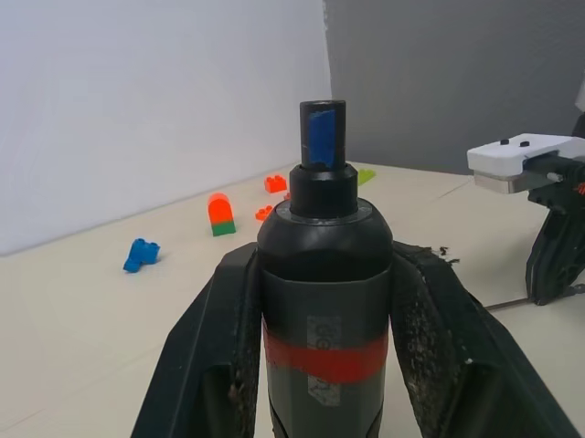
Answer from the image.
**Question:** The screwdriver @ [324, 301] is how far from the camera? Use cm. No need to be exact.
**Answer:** Looks like 8 cm.

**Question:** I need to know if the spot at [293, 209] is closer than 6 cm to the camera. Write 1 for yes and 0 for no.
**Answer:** 0

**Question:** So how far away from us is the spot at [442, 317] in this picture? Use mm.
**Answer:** Roughly 63 mm from the viewpoint.

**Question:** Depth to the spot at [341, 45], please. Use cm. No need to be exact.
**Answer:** The spot at [341, 45] sits about 79 cm away.

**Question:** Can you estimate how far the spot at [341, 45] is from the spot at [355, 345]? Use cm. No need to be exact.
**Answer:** It comes to 83 cm.

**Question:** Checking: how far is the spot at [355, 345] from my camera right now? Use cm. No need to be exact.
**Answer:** Approximately 8 cm.

